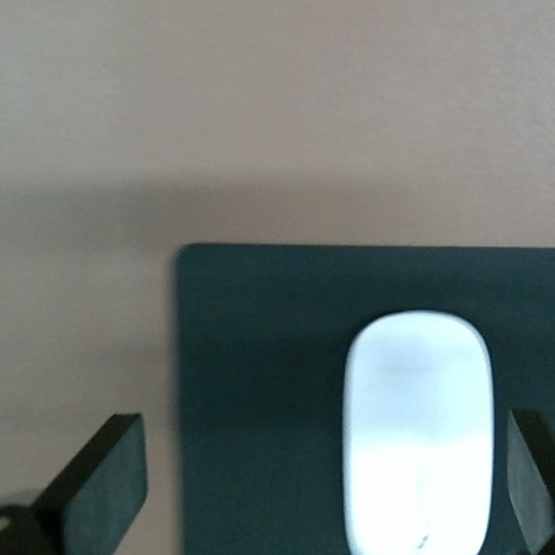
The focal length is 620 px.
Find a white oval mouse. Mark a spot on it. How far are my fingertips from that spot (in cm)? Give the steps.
Where the fingertips would meet: pixel (330, 422), depth ≈ 16.4 cm
White oval mouse: pixel (419, 412), depth ≈ 24.9 cm
Ahead = object depth − fingertip depth = 24.9 − 16.4 = 8.5 cm
Right of the fingertips ≈ 3.1 cm
Down from the fingertips ≈ 2.8 cm
Straight-line distance = √(ahead² + right² + down²) = √(8.5² + 3.1² + 2.8²) = 9.5 cm
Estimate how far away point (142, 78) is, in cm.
25.3
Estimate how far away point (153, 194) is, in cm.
25.8
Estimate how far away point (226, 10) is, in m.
0.249
